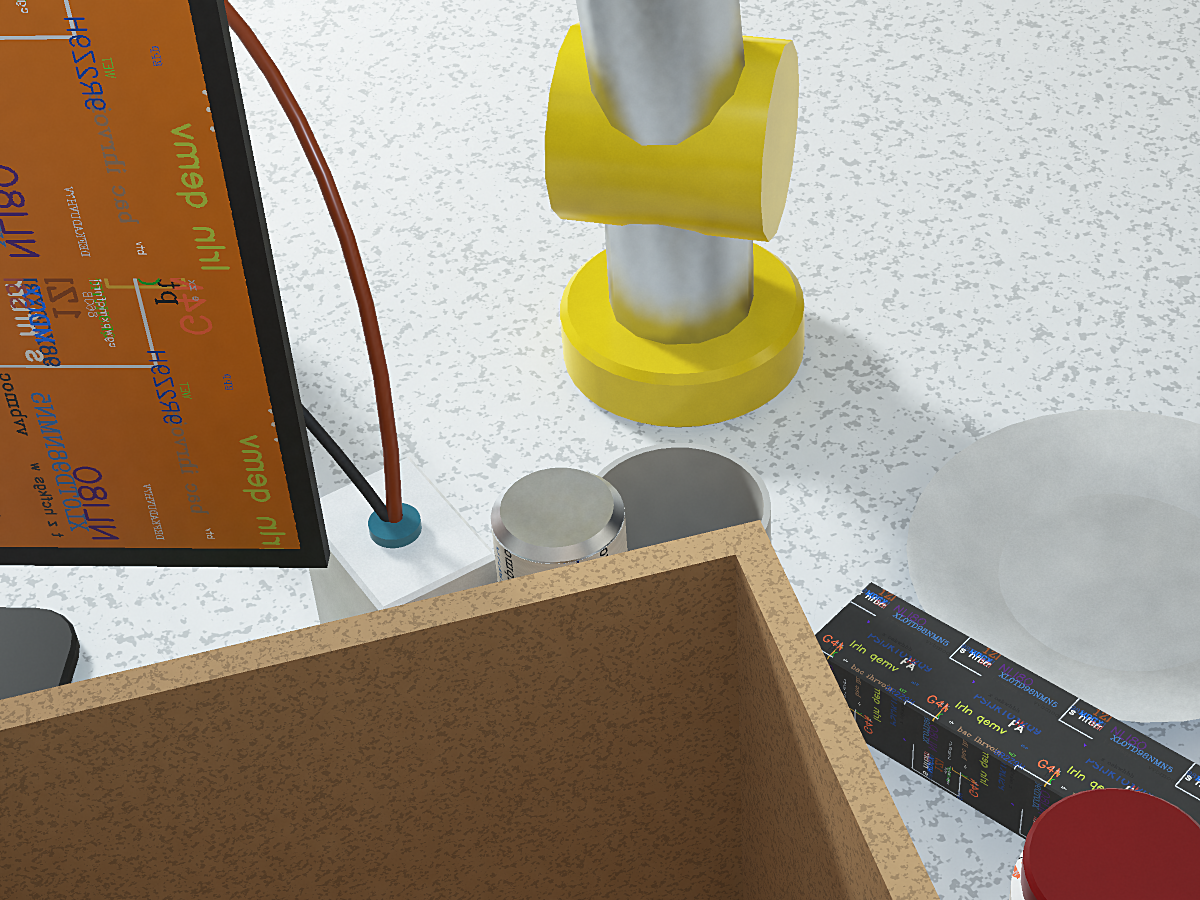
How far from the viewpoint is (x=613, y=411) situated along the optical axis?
3.718 ft

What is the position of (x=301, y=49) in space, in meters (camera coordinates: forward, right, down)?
(1.399, -0.182, -0.244)

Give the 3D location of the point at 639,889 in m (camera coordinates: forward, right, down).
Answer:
(0.864, 0.015, 0.166)

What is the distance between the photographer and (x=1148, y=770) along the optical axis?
90.8cm

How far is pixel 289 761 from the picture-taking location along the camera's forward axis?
2.509ft

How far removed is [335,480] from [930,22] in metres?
0.50

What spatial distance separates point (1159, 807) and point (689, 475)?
11.43 inches

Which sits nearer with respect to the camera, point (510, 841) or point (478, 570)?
point (510, 841)

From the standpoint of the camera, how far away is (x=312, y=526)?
0.88 m

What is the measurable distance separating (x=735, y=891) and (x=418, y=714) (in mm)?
181

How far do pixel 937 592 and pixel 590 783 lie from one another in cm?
25.9

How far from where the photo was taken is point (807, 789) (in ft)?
2.40

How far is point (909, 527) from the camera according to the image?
1.04m

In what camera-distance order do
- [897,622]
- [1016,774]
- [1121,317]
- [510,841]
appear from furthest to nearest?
[1121,317] → [897,622] → [1016,774] → [510,841]

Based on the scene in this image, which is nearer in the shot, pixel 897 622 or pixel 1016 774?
pixel 1016 774

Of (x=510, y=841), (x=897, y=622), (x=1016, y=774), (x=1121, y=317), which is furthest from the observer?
(x=1121, y=317)

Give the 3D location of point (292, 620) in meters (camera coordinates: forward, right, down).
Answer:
(1.049, -0.141, 0.078)

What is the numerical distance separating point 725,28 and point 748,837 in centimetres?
35.7

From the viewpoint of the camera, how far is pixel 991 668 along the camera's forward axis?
952mm

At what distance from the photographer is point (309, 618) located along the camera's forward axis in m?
1.05

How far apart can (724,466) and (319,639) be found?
0.980 ft

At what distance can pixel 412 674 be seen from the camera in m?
0.75
